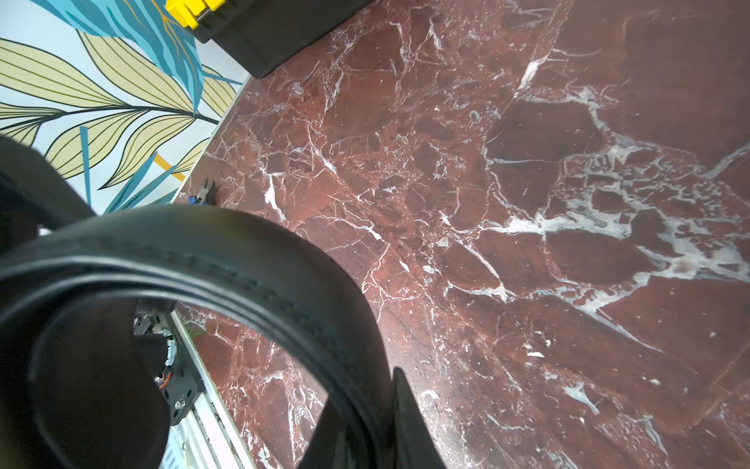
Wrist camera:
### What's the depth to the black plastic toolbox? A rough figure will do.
429 mm

